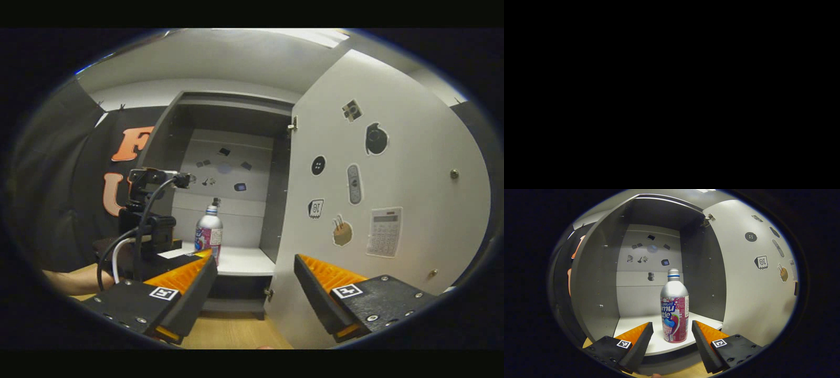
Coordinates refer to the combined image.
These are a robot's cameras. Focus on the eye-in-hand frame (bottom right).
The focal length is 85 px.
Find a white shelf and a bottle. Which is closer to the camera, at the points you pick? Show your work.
White shelf: at (640, 322), depth ≈ 30.2 cm
Bottle: at (674, 308), depth ≈ 16.4 cm
Depths: 16.4 < 30.2
Closer to the camera: bottle
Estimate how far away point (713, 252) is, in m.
0.279
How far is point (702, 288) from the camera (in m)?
0.344
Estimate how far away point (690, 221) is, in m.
0.370
